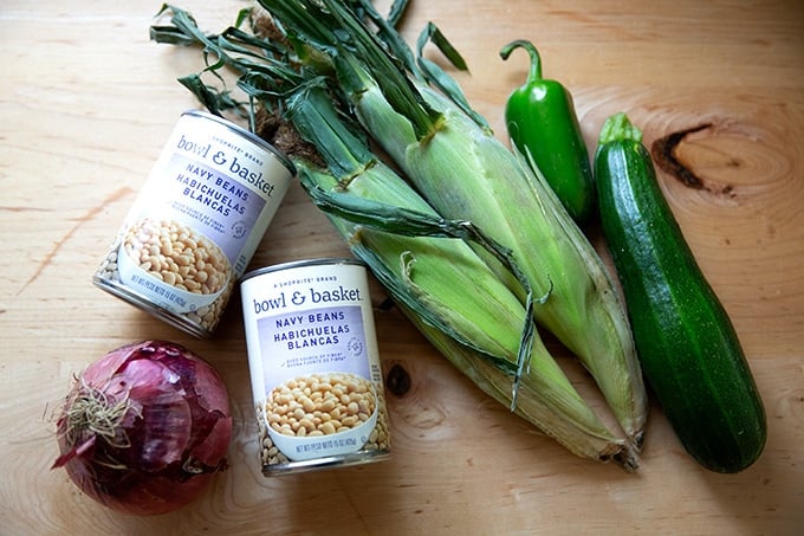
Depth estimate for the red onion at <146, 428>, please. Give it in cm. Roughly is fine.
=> 61 cm
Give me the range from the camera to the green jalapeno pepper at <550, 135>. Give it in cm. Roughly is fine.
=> 70 cm
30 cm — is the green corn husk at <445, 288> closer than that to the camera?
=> nope
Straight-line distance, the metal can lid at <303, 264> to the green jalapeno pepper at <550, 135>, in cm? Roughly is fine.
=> 17 cm
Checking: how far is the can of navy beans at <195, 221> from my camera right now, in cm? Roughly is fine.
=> 64 cm
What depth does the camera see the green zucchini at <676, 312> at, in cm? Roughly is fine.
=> 67 cm
